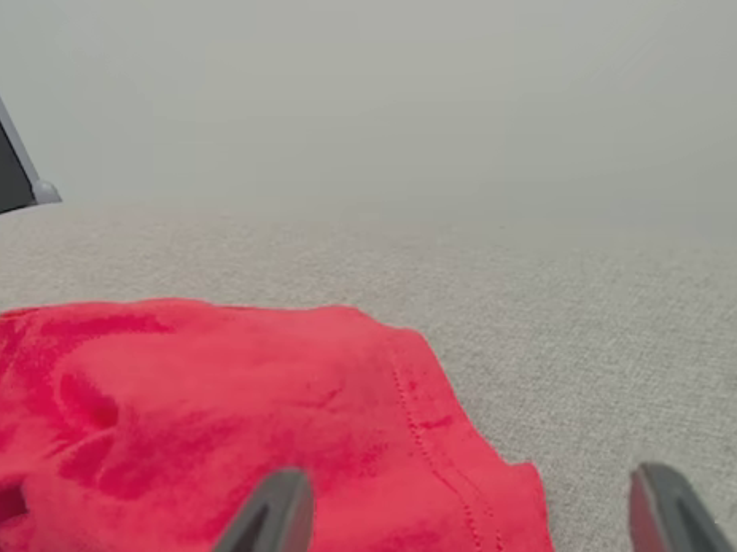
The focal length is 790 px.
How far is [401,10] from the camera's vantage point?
0.720 metres

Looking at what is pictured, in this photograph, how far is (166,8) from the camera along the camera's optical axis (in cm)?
86.6

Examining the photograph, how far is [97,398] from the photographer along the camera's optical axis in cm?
20.3

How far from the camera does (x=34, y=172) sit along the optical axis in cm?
112.5

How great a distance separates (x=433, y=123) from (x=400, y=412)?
0.574 metres

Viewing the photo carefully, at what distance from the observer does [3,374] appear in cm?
21.8

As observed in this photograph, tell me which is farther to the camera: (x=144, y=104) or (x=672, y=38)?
(x=144, y=104)

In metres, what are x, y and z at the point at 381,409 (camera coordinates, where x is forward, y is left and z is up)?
(0.210, -0.003, -0.036)

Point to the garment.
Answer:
(109, 422)

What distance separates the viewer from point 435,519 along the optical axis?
6.90 inches

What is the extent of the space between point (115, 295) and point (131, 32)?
0.576 m

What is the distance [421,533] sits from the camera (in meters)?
0.173

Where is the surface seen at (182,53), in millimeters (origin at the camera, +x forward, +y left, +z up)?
(881, 187, 222)

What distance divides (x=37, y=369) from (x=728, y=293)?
0.801ft

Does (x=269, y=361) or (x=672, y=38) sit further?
(x=672, y=38)

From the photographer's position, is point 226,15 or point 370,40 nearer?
point 370,40

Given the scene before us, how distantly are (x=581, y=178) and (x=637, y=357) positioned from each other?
45.7 cm

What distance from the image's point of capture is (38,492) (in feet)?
0.594
